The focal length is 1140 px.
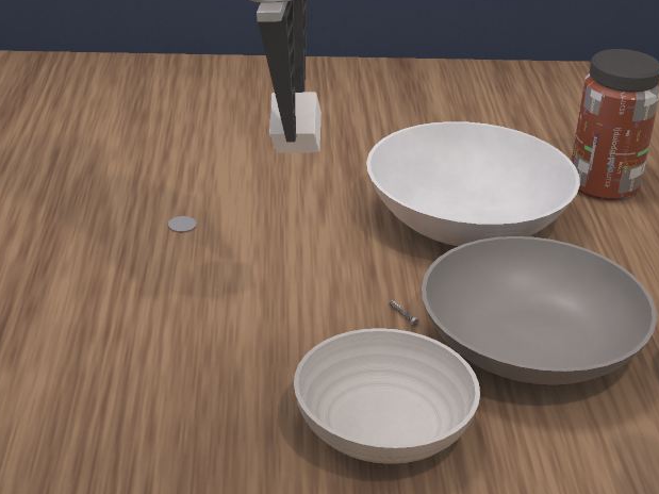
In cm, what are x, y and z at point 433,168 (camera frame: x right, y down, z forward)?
(9.0, -6.8, 98.4)

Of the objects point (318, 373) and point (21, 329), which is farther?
point (21, 329)

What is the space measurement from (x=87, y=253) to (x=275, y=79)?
0.292m

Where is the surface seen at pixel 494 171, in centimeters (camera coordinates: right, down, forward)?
(14.3, -6.5, 98.4)

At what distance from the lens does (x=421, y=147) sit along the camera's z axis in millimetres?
983

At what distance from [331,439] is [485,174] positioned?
384 millimetres

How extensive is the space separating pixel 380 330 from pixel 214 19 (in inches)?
21.88

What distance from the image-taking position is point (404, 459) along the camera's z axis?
66.9cm

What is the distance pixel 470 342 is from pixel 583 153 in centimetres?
25.5

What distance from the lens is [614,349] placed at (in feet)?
2.570

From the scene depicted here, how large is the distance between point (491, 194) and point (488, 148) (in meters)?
0.043

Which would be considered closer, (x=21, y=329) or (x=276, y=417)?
(x=276, y=417)

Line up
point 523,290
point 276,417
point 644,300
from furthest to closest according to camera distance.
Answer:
point 523,290 → point 644,300 → point 276,417

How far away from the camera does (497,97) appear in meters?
1.155

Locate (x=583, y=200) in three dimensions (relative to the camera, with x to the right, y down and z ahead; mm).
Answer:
(220, -40, 983)

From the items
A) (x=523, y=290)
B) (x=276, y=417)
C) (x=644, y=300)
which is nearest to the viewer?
(x=276, y=417)

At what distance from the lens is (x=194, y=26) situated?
3.943 feet

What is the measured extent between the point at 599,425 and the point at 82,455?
32.9 cm

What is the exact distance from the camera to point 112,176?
3.243 ft

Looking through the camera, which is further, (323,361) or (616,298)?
(616,298)

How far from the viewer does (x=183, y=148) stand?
103.7 cm

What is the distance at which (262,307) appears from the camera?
0.832m

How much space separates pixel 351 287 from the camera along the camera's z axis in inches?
33.76
